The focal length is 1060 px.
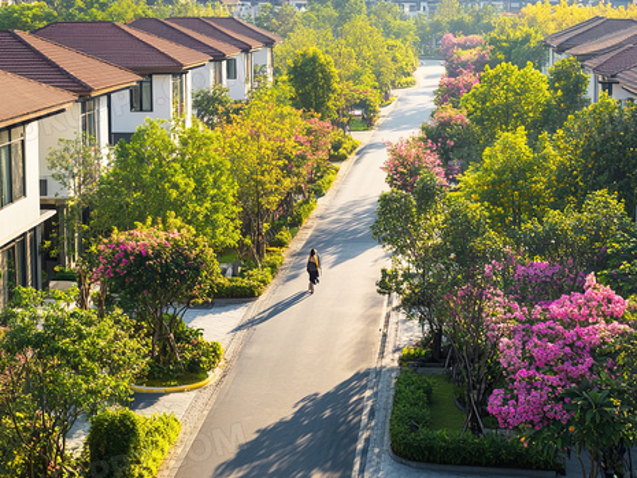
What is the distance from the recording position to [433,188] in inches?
1175

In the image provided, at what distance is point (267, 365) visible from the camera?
104 ft

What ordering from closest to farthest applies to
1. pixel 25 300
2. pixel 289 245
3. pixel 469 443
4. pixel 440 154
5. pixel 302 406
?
pixel 25 300 → pixel 469 443 → pixel 302 406 → pixel 289 245 → pixel 440 154

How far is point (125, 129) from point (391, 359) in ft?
71.5

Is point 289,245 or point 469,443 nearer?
point 469,443

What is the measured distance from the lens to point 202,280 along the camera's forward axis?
1146 inches

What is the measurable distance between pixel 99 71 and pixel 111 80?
3.58 feet

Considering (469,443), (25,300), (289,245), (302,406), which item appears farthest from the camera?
(289,245)

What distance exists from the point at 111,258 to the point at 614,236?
13.0 meters

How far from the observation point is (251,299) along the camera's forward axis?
130 feet

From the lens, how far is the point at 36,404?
57.0ft

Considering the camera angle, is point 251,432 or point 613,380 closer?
point 613,380

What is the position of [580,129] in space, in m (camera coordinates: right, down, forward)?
(8.82, -3.69, 35.81)

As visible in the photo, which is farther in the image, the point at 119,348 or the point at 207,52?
the point at 207,52

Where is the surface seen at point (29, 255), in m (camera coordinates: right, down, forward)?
(-8.97, 0.51, 32.85)

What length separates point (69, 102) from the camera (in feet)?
109

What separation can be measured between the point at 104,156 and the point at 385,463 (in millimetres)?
19723

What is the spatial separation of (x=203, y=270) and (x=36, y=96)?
787 cm

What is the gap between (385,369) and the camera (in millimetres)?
31538

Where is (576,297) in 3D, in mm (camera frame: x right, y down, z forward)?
(4923, 1126, 20309)

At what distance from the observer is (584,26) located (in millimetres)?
78386

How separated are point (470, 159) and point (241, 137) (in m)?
15.5

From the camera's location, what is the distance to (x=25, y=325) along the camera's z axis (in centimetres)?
1717
